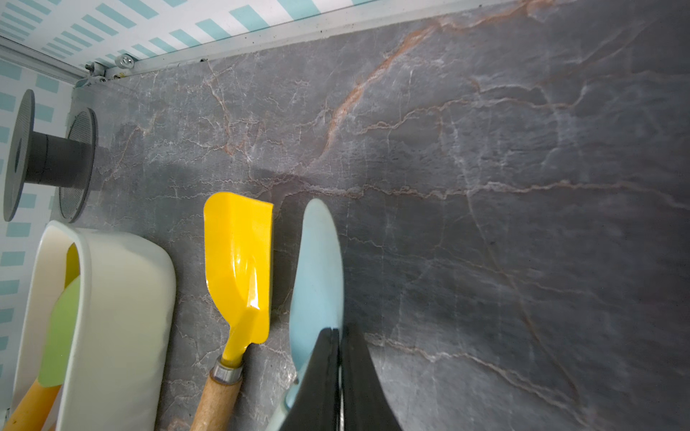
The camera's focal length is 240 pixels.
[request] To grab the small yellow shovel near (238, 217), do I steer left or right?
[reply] Left
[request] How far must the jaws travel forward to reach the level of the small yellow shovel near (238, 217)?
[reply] Around 76 mm
